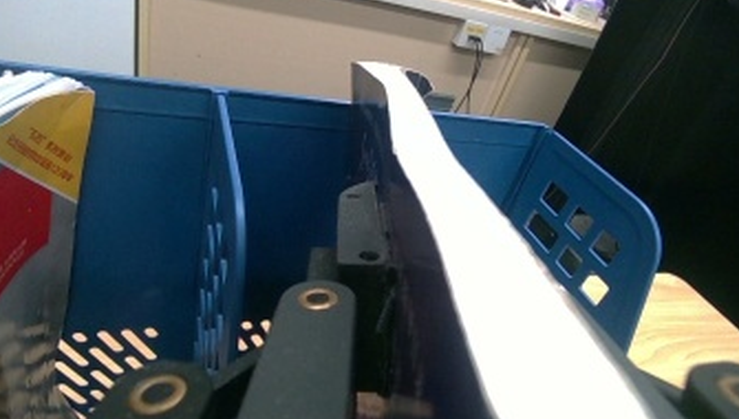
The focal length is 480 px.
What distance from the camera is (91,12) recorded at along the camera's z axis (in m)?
1.14

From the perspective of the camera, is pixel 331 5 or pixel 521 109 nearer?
pixel 331 5

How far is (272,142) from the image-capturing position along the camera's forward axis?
0.20 metres

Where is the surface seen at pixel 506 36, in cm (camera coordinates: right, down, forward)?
(44.3, -56.3, 155.3)

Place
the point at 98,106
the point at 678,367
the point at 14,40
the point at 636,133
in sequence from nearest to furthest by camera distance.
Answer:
the point at 98,106
the point at 678,367
the point at 14,40
the point at 636,133

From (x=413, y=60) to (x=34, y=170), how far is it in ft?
4.83

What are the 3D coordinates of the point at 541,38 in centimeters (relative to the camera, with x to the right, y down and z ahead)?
(57.8, -57.7, 161.4)

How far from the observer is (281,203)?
216 millimetres

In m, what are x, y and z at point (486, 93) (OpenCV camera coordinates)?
(0.410, -0.408, 1.689)

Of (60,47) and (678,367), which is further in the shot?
(60,47)

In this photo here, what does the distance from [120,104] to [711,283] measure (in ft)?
5.50

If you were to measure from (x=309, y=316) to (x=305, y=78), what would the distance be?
146.7cm

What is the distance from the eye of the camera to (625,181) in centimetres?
164.9

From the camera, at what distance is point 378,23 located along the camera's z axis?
1412 millimetres

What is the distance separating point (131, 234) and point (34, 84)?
76 millimetres

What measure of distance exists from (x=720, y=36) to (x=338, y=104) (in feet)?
5.16

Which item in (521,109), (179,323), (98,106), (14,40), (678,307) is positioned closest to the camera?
(98,106)

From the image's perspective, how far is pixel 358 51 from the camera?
1.45 meters

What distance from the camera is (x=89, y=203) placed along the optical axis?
18.5cm

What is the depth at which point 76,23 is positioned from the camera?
1.14 m

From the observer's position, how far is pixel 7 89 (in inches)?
5.35

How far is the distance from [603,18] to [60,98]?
2051 millimetres

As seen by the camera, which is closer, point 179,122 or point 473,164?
point 179,122
